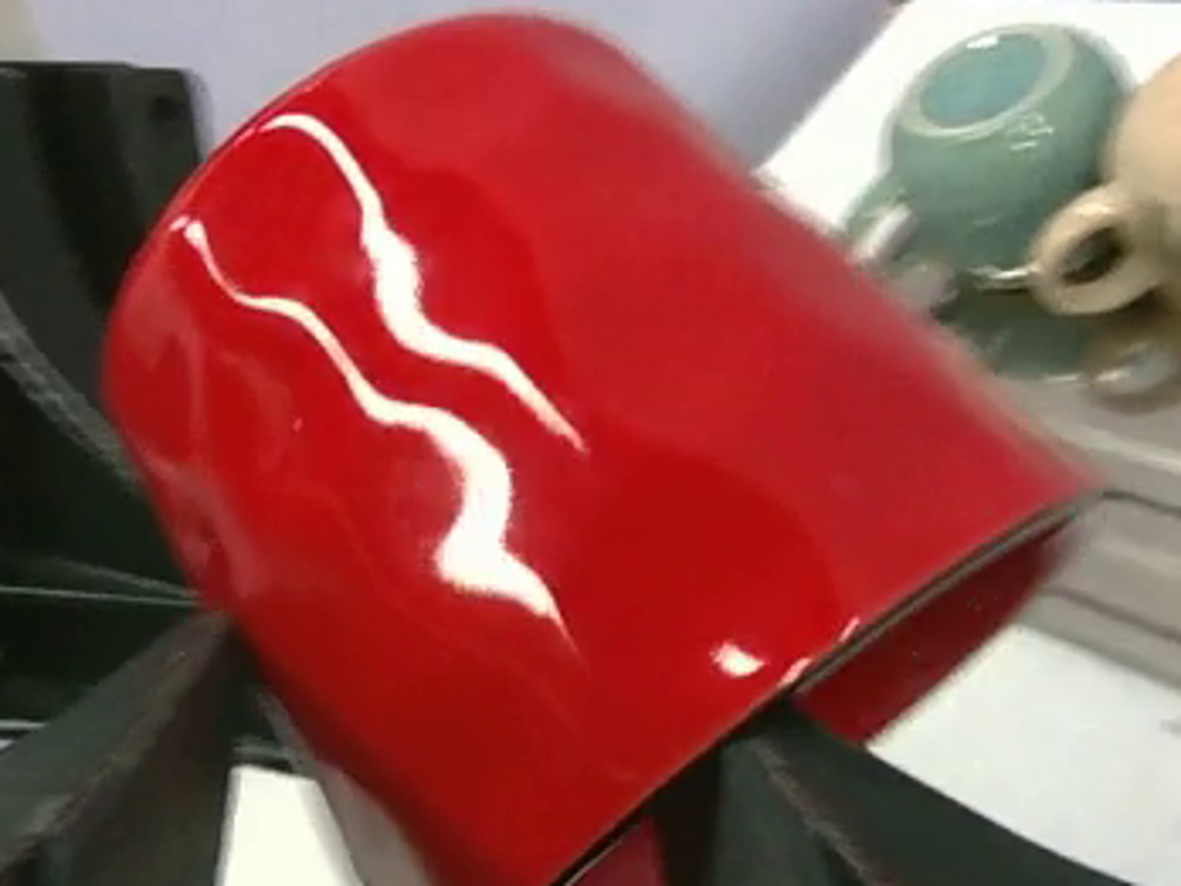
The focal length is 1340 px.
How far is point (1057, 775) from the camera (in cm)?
45.8
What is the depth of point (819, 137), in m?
0.762
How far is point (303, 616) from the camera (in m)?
0.127
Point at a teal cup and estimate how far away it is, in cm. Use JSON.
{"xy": [996, 134], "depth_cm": 54.8}
